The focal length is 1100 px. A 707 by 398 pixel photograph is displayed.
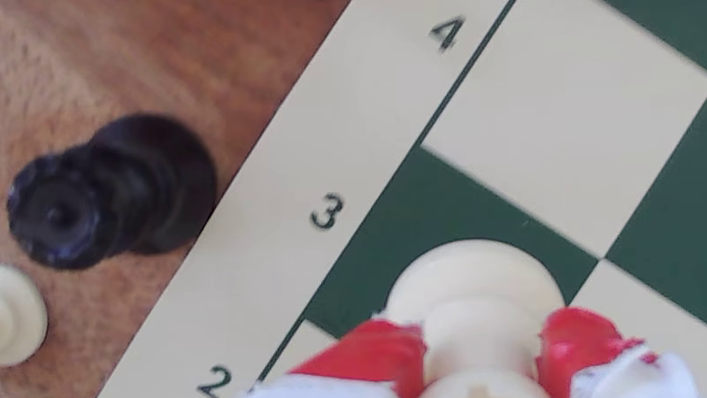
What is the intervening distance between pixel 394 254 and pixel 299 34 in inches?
1.58

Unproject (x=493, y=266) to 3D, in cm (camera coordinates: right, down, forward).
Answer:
(1.6, 0.8, 12.7)

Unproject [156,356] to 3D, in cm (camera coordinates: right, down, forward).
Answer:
(-3.5, 2.8, 18.6)

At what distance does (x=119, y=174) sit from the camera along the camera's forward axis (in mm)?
145

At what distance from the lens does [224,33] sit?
0.183m

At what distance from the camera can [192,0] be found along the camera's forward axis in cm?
18.3

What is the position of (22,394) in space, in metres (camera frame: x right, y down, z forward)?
(-0.062, 0.037, 0.190)

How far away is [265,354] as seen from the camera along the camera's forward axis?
18.6 centimetres

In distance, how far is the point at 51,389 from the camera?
0.622 ft

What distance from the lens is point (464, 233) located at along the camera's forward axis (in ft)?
0.597

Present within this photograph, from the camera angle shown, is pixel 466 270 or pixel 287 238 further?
pixel 287 238

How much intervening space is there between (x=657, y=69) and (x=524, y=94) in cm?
2.3

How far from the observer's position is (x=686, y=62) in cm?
17.8

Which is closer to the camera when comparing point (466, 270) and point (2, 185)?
point (466, 270)

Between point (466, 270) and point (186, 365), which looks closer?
point (466, 270)

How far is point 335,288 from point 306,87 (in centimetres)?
3.4

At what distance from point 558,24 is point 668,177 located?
0.032 meters

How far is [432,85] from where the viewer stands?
181 millimetres

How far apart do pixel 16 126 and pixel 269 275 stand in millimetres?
53

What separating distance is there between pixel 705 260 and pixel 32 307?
0.386 feet

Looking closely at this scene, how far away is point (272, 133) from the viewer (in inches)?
7.17
